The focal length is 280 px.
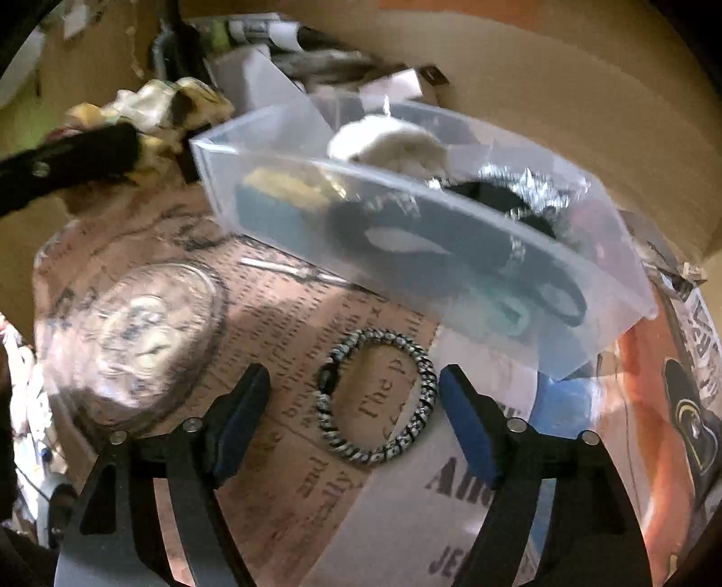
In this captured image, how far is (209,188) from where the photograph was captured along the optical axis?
0.153 meters

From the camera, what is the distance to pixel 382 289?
151mm

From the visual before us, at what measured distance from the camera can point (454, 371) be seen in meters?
0.106

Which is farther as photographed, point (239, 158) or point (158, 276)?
point (158, 276)

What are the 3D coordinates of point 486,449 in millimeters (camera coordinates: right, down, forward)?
(39, 44, 67)

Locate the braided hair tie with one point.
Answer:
[377,398]

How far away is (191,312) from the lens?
0.488 ft

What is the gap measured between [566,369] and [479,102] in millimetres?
307

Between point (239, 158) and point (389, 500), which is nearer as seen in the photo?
point (389, 500)

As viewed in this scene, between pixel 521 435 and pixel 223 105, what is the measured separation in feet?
0.536

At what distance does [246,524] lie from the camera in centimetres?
7.9

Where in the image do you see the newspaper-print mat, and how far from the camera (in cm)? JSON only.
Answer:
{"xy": [289, 325], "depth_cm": 14.6}

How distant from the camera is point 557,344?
0.107 m

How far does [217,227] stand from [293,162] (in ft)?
0.419

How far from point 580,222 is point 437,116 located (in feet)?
0.467

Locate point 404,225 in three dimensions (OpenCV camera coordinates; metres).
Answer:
(0.021, -0.030, 0.110)

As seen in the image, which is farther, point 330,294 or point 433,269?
point 330,294

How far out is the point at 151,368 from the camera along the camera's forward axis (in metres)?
0.121

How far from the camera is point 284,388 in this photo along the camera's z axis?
0.399 ft
